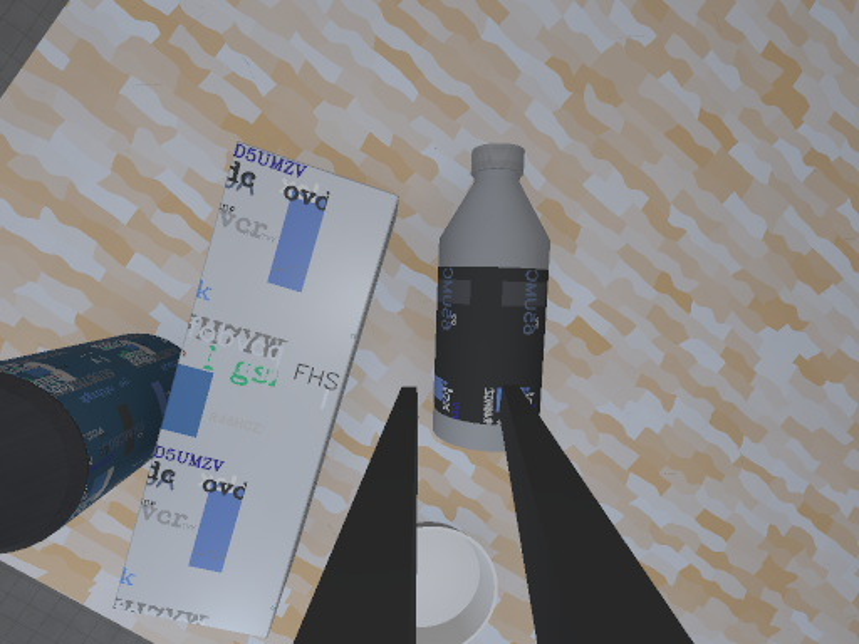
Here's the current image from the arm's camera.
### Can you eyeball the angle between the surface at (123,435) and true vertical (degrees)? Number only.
0

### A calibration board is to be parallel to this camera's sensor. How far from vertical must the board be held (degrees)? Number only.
82

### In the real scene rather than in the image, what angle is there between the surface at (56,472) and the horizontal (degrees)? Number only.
0

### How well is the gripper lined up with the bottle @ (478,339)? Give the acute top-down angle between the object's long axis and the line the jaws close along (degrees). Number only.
87

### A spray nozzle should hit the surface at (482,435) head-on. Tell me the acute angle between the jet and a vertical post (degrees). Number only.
16

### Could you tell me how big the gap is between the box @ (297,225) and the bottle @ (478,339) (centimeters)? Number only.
2.8

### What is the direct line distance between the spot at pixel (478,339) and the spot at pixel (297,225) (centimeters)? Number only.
10.6

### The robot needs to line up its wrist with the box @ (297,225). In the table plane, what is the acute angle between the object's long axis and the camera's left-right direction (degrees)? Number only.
73

